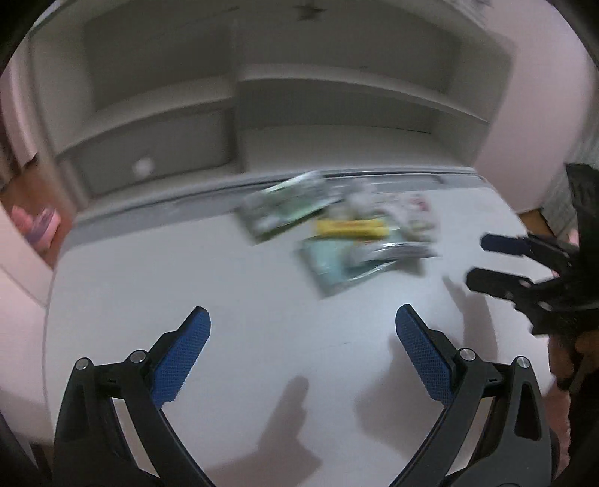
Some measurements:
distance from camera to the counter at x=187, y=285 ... 19.6 cm
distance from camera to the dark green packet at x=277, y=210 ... 26.6 cm
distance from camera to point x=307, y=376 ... 16.0 cm
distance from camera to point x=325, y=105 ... 37.9 cm
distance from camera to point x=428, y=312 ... 20.2 cm
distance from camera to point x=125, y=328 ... 15.8 cm
